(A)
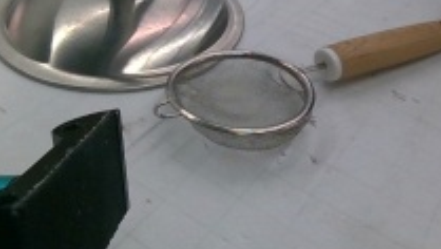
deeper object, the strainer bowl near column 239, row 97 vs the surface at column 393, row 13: The surface at column 393, row 13.
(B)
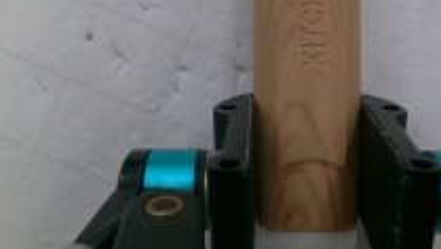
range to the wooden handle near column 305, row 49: 82 mm.
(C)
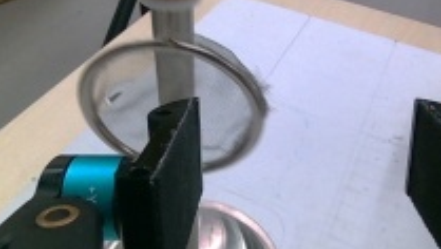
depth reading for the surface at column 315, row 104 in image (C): 513 mm.
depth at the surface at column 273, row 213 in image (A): 186 mm.
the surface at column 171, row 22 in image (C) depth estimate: 198 mm.
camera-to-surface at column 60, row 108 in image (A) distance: 225 mm.
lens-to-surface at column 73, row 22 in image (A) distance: 267 mm.
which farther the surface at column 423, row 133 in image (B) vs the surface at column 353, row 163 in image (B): The surface at column 423, row 133 in image (B).
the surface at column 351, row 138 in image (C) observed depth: 476 mm.
